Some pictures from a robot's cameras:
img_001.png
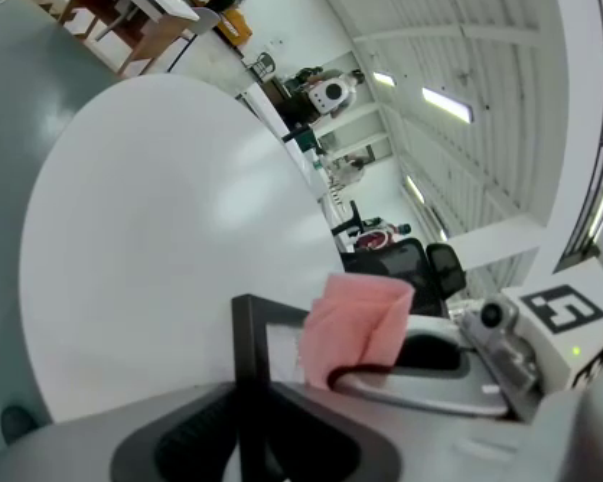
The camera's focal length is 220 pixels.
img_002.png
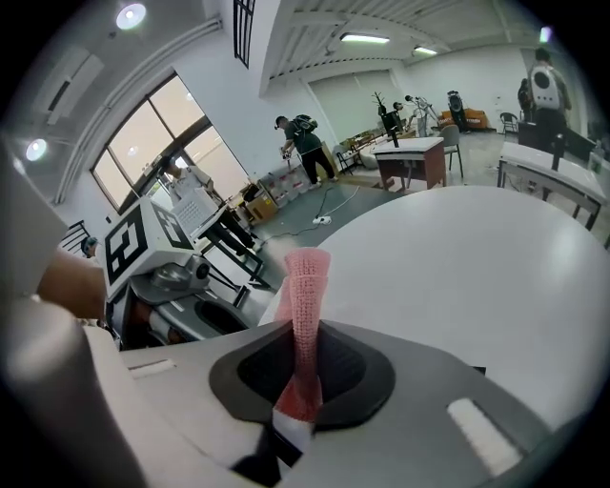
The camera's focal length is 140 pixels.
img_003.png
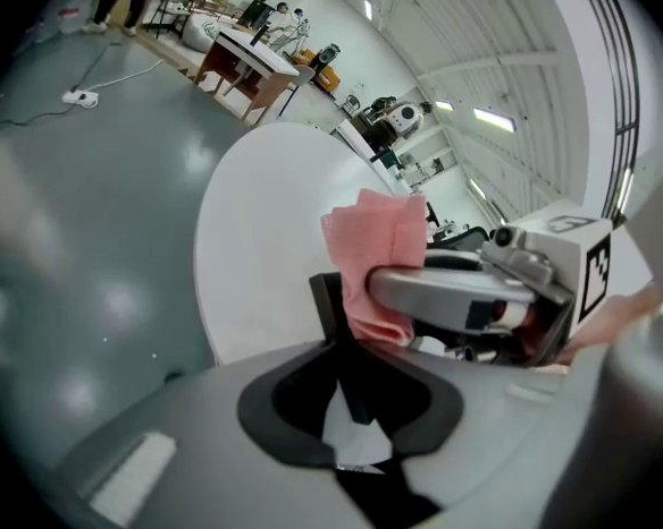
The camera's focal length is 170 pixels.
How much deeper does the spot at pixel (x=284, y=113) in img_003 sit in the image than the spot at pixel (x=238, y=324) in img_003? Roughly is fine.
1945 mm
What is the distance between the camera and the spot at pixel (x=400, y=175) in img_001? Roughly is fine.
5575 mm
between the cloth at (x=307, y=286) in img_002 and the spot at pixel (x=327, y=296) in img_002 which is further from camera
the spot at pixel (x=327, y=296) in img_002
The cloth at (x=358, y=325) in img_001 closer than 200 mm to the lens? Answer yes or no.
yes
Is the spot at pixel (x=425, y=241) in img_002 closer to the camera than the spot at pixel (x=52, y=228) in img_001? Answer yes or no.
no
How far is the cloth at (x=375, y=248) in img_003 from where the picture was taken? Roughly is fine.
111 mm
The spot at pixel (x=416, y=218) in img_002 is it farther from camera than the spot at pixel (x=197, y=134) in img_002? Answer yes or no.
no
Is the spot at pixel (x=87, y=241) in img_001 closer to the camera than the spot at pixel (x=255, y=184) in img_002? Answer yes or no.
yes
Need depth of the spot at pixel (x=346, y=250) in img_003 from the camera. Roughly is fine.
112 mm
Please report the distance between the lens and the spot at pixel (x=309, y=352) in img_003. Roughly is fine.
93 mm
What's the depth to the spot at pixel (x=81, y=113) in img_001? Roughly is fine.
70 mm
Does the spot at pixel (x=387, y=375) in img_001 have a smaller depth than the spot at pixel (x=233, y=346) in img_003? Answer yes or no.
no
